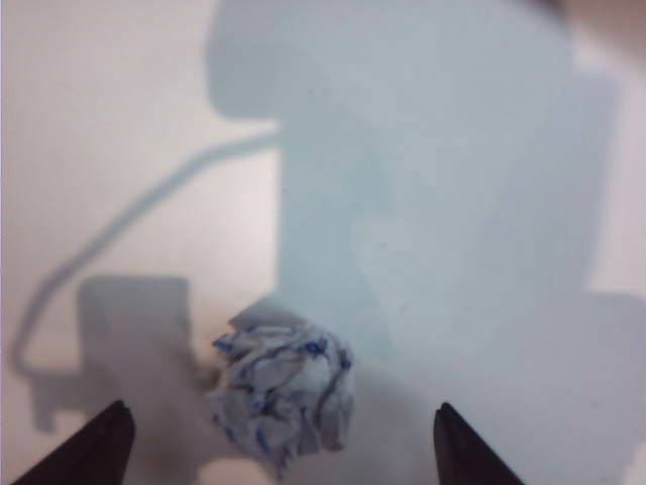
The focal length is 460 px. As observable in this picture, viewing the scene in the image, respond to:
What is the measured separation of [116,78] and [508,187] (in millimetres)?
99

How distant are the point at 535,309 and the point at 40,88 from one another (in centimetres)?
13.5

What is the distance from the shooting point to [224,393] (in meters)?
0.10

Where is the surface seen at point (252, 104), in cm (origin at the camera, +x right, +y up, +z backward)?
(-1.8, 3.3, -11.1)

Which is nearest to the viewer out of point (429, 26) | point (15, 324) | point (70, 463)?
point (70, 463)

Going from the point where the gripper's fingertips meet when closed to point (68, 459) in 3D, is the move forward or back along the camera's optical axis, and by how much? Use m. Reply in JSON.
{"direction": "back", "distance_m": 0.019}

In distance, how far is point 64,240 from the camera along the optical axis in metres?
0.12

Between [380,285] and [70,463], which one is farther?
[380,285]

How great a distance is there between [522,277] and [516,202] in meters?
0.02

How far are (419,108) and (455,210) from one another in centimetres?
2.6

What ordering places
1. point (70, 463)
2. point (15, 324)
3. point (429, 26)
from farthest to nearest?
point (15, 324), point (429, 26), point (70, 463)

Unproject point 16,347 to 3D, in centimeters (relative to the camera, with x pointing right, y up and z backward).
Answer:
(-8.7, -3.0, -12.9)

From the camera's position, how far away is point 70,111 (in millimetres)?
115

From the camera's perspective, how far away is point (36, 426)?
0.13 metres

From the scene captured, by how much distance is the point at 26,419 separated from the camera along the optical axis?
0.13m

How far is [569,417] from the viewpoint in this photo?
122mm

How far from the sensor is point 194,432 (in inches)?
5.14

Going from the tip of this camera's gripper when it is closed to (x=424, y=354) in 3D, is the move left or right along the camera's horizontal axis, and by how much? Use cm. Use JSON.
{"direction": "right", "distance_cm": 3.4}

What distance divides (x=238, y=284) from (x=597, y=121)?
95 mm

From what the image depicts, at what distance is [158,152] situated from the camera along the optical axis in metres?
0.12

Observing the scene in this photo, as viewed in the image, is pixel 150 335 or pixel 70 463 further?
pixel 150 335

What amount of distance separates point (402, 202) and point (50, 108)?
3.57 inches

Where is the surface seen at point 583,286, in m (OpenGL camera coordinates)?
(0.063, -0.011, -0.115)

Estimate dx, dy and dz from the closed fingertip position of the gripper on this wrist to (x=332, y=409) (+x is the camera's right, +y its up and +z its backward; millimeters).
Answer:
(10, 0, -4)

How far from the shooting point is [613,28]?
0.10 m

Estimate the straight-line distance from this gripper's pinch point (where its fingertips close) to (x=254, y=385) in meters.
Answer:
0.01

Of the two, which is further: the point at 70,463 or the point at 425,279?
the point at 425,279
